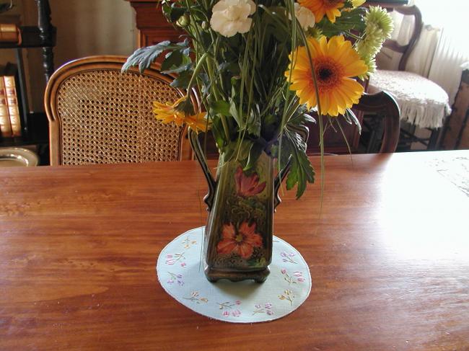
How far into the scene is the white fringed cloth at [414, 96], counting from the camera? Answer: 301.2 cm
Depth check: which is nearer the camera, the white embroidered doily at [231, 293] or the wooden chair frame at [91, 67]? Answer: the white embroidered doily
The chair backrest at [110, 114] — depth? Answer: 187.4 cm
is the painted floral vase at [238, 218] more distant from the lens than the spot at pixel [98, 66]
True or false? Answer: false
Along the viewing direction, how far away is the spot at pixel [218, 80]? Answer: 127.3 cm
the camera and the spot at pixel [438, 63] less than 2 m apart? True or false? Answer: false
